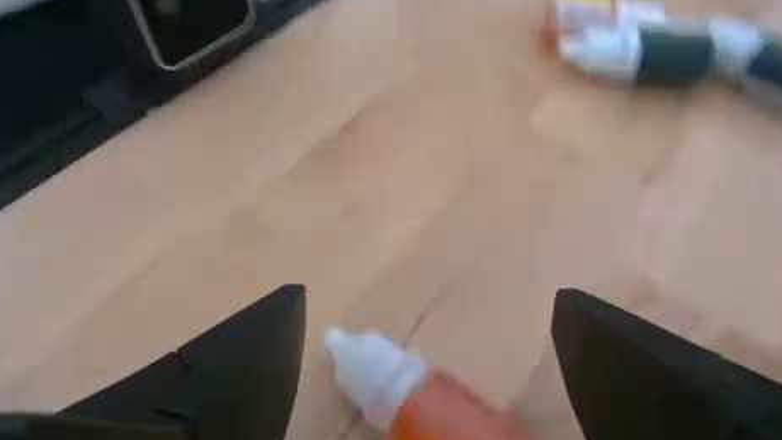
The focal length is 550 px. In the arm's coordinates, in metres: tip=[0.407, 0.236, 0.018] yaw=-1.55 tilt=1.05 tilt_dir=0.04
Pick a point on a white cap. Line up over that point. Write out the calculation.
White cap: at (379, 372)
Where the gripper would land: (435, 366)
Error right in the image: about -0.012 m
Error up in the image: about -0.008 m
Image right, in the arm's axes = (cos(yaw), sin(yaw)) = (cos(-1.55), sin(-1.55)) = (0.021, -1.000)
Image up, in the arm's axes = (-sin(yaw), cos(yaw)) = (1.000, 0.021)
Move = error right * image right + error up * image up = -0.012 * (0.021, -1.000) + (-0.008) * (1.000, 0.021) = (-0.008, 0.012) m
New position = tip + move = (0.407, 0.236) + (-0.008, 0.012) = (0.399, 0.248) m
Length of the move = sqrt((-0.008)^2 + 0.012^2) = 0.014 m
Lined up already (within 0.02 m)? 0.014 < 0.02, so yes
